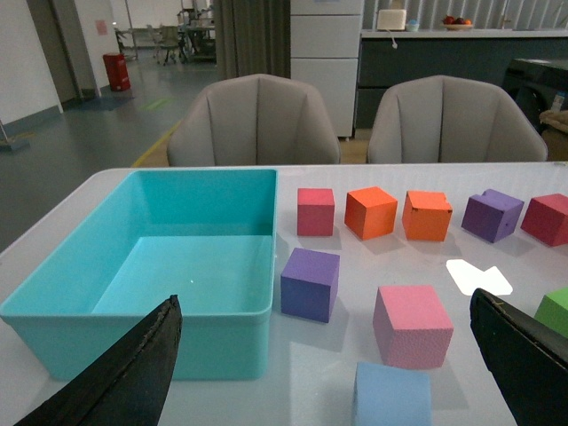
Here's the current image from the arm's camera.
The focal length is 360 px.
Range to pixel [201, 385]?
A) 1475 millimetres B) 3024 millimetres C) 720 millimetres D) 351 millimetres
D)
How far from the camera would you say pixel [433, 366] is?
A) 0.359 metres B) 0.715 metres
A)
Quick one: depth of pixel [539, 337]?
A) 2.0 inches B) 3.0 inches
B)
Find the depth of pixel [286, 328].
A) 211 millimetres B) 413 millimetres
B)
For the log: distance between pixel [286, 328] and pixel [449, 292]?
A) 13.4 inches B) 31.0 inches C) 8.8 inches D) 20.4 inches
C)
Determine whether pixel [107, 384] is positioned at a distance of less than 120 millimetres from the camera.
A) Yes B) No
A)
